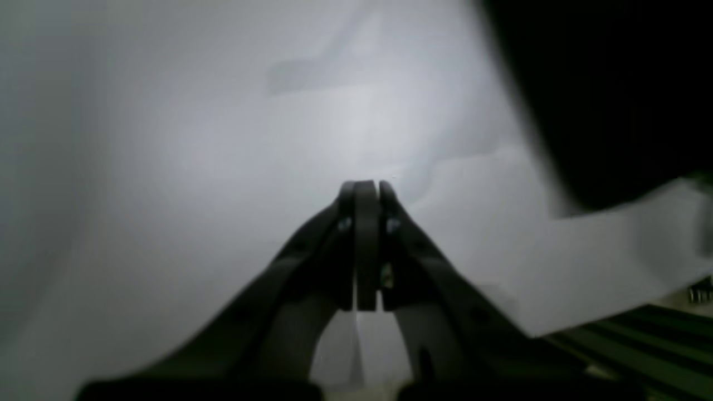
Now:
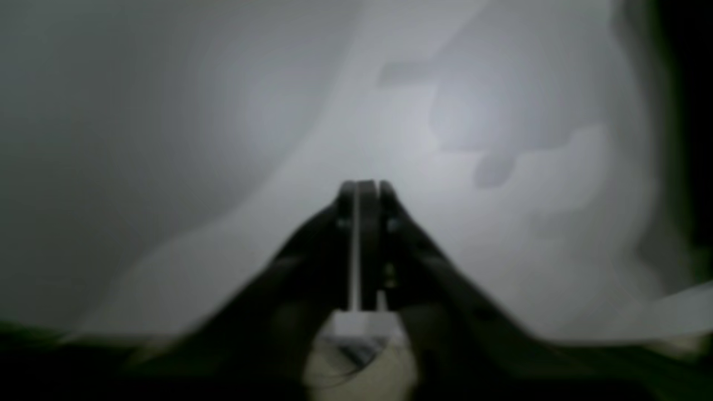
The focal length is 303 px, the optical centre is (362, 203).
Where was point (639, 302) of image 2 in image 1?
[555, 286]
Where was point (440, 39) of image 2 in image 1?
[265, 35]
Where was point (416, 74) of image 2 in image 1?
[246, 83]
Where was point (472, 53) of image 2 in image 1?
[307, 43]
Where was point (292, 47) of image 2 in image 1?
[84, 83]
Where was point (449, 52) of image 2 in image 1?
[279, 48]
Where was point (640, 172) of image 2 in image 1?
[527, 141]
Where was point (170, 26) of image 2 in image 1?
out of view
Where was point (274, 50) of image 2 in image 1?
[62, 92]
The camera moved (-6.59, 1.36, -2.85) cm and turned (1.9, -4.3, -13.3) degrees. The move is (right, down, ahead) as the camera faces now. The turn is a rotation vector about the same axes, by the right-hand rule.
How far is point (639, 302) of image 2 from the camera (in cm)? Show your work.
Same point in image 1: (555, 286)
Lens distortion: small
Corrected for the turn = (555, 286) rotated by (-1.9, 4.3, 13.3) degrees = (563, 349)
Disparity in x = 563 - 639 = -76 px
Pixels from centre = 563 - 362 = 201 px
Depth = (focal length * move right - pixels from centre * move ahead) / disparity = (303 * (-6.59) - 201 * (-2.85)) / (-76) = (-1996.77 - (-572.85)) / (-76) = -1423.92 / (-76) = 18.7 cm
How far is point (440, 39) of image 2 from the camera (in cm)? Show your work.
Same point in image 1: (265, 35)
Lens distortion: small
Corrected for the turn = (265, 35) rotated by (-1.9, 4.3, 13.3) degrees = (329, 36)
Disparity in x = 329 - 440 = -111 px
Pixels from centre = 329 - 362 = -33 px
Depth = (focal length * move right - pixels from centre * move ahead) / disparity = (303 * (-6.59) - (-33) * (-2.85)) / (-111) = (-1996.77 - 94.05) / (-111) = -2090.82 / (-111) = 18.8 cm
